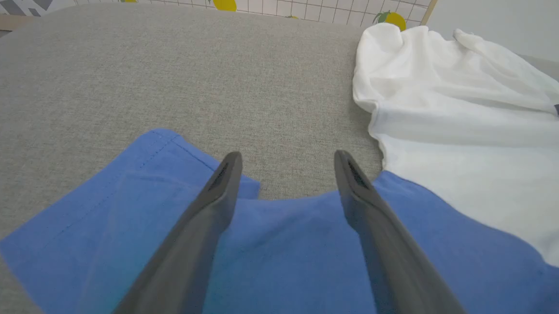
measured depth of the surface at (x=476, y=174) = 16.4 centimetres
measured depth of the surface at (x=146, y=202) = 13.2 centimetres
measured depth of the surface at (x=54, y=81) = 19.6 centimetres
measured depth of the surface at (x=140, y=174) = 14.2 centimetres
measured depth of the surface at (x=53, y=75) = 20.2 centimetres
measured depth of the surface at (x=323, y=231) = 12.7 centimetres
